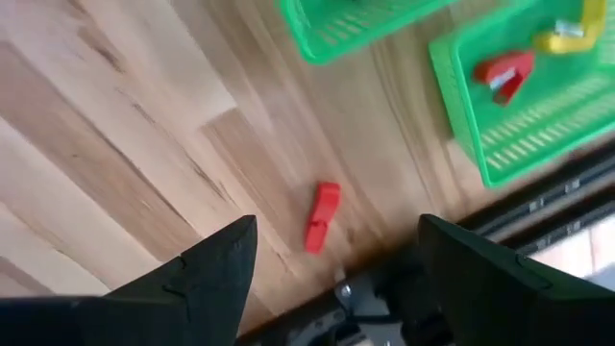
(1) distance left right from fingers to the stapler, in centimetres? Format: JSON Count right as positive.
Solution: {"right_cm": -0.3}
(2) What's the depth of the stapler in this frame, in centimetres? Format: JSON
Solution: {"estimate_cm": 27.6}
